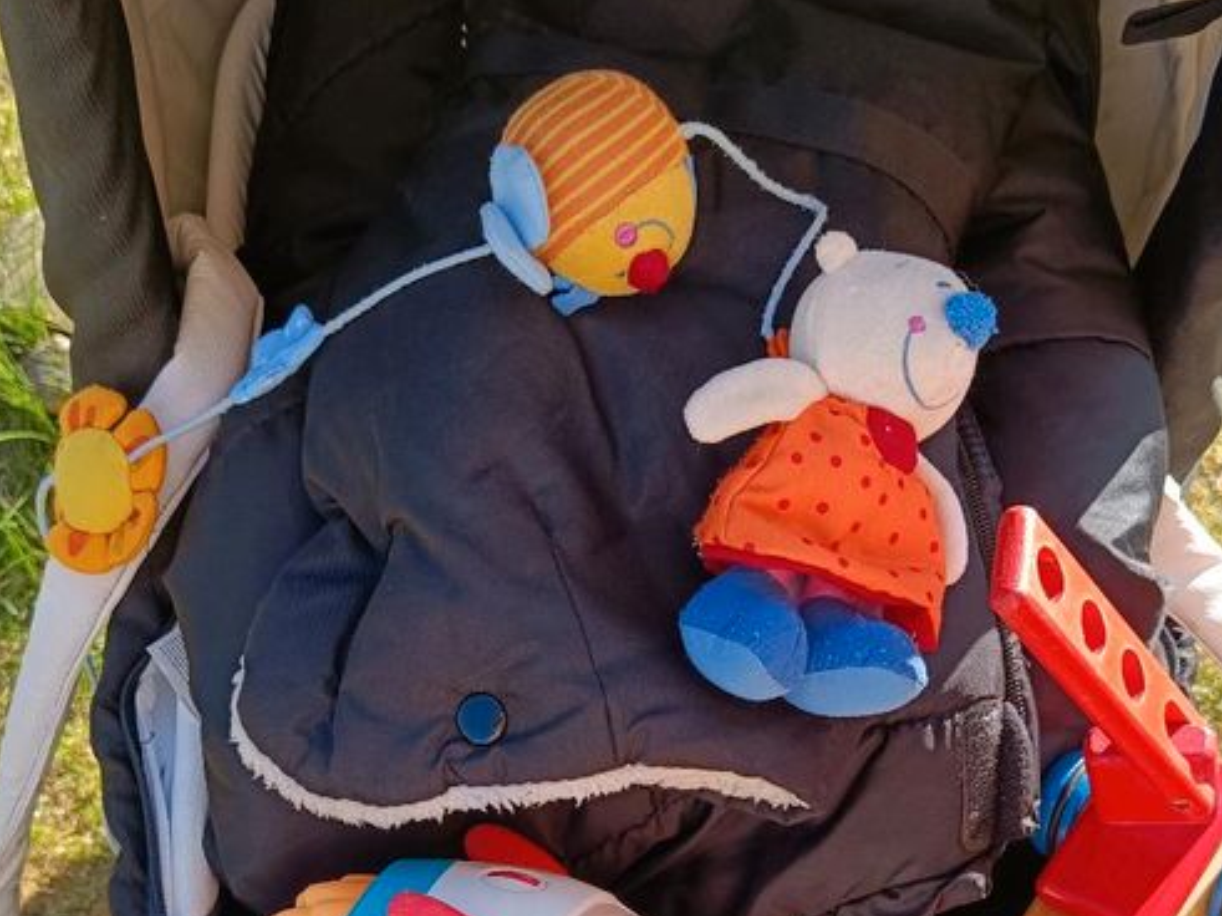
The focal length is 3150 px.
| the plush toy with striped hat at (591, 190) camera distance (m) | 0.95 |
| the plush mouse toy at (839, 491) camera distance (m) | 0.94 |
| the plush mouse toy at (839, 491) real-world length (m) | 0.14 |
| distance between the plush mouse toy at (839, 491) and the plush toy with striped hat at (591, 190) (m) | 0.12 |
| the plush toy with striped hat at (591, 190) width (m) | 0.07 |
| true width of the plush mouse toy at (839, 491) (m) | 0.09 |
